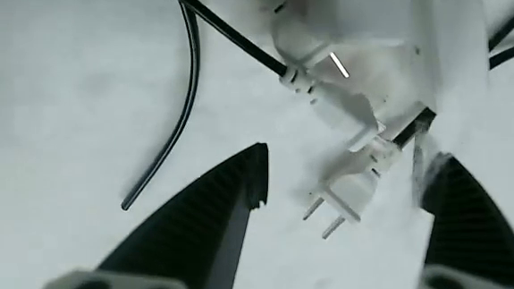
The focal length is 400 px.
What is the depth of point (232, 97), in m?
0.157
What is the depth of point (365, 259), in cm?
21.1
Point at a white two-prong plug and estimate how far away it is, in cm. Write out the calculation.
Location: (349, 190)
Endpoints: (333, 175), (371, 198)
Size in the image = sqrt((371 - 333)**2 + (198 - 175)**2) = 44 px
Real size ~ 1.9 cm
Distance = focal length * real size / size in the image = 400 * 1.9 / 44 = 17.3 cm
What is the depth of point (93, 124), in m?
0.152
